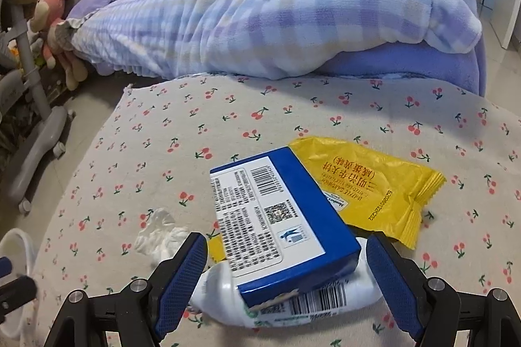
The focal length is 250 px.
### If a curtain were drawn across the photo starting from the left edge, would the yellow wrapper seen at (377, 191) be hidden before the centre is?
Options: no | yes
no

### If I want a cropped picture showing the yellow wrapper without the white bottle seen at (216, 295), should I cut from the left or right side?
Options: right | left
left

